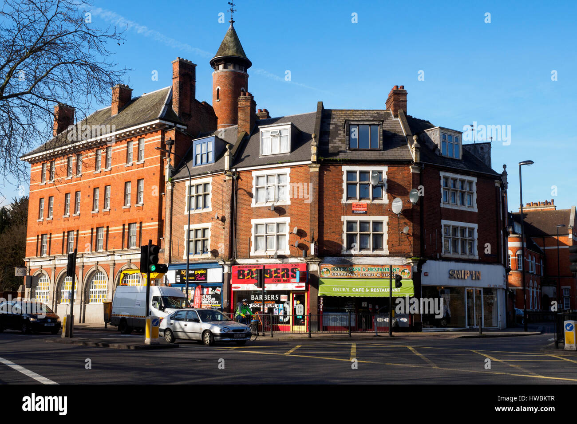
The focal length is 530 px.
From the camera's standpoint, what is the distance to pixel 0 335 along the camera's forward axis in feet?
85.3

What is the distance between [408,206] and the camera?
32406mm

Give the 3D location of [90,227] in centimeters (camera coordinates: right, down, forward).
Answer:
(-1639, 130, 4419)

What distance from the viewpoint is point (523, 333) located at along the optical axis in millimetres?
30234

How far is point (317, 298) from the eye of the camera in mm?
31516

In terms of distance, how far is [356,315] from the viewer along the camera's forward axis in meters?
28.8

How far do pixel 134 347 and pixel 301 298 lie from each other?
15.8 meters

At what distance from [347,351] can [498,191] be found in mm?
23349

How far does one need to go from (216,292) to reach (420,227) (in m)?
13.6

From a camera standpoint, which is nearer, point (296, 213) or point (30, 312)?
point (30, 312)

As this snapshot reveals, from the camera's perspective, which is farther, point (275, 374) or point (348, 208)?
point (348, 208)

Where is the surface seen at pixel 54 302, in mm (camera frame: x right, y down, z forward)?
(-20202, 7847, 46188)

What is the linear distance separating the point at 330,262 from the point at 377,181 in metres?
5.64

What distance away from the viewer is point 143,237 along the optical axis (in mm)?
39938

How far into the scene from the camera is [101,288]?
42.7 meters

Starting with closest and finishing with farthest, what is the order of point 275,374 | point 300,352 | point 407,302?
point 275,374
point 300,352
point 407,302

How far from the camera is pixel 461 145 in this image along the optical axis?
35.6m

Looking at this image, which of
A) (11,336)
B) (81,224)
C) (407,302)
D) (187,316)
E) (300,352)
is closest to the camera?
(300,352)

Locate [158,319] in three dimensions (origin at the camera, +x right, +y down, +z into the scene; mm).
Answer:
(-4758, 3915, 19516)

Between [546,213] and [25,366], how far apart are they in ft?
237

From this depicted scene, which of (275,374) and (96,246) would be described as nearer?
(275,374)

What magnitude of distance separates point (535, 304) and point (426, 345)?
51.2m
